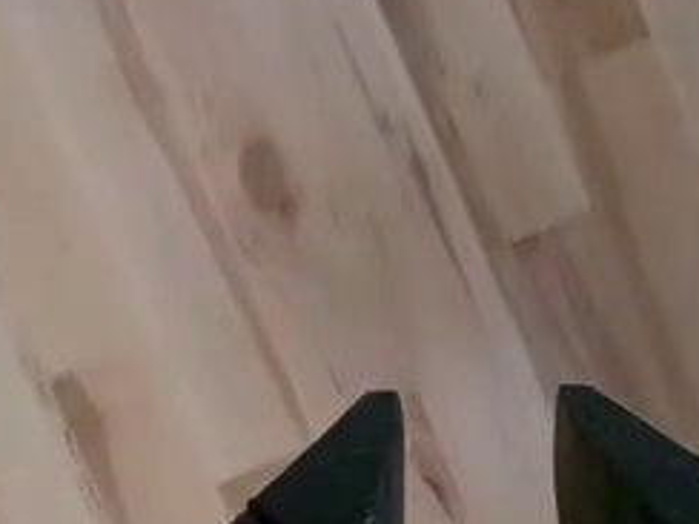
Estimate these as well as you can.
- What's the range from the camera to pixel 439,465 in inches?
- 14.2 inches
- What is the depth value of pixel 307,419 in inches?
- 14.3 inches
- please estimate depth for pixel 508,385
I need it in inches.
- 14.0 inches
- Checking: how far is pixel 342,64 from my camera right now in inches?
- 13.8 inches
